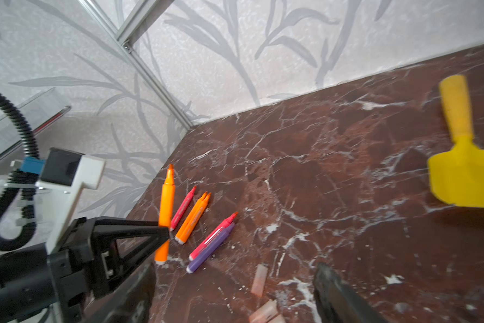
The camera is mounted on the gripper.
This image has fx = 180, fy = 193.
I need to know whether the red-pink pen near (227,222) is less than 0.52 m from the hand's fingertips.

yes

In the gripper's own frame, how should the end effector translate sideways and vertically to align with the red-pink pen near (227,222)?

0.007 m left, 0.166 m down

